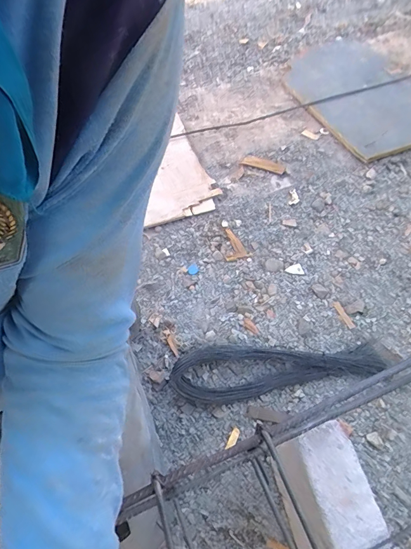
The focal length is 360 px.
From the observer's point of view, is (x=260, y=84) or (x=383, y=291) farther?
(x=260, y=84)

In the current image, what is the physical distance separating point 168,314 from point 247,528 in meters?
0.425

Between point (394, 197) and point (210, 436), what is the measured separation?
2.720 feet

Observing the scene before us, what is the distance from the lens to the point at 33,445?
246 mm

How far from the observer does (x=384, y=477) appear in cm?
62.8

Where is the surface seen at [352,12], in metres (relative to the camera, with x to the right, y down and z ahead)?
(0.684, -1.219, 1.699)

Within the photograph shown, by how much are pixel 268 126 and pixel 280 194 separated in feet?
0.988

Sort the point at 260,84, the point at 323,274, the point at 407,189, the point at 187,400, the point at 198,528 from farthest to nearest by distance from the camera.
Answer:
the point at 260,84, the point at 407,189, the point at 323,274, the point at 187,400, the point at 198,528

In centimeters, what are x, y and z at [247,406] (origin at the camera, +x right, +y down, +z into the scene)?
(8.0, 25.4, 70.5)

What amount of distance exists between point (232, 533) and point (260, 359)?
0.301m

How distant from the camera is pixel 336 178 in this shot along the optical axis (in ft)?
3.454

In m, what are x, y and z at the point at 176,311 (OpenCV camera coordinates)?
(-0.066, 0.085, 0.833)

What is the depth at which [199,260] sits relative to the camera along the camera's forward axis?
2.970 ft

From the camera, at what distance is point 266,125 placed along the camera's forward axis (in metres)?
1.184

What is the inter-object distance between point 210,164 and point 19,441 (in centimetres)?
95.5

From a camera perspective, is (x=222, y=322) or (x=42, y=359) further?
(x=222, y=322)

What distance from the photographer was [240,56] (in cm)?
144.3

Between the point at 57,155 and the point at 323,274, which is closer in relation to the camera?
the point at 57,155

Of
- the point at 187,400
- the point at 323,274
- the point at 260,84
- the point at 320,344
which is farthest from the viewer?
the point at 260,84

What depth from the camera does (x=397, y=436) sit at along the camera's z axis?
674mm

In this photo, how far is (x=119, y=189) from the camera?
0.640ft

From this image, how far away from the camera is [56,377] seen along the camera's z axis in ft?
0.855

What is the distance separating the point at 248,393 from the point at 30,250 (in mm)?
608
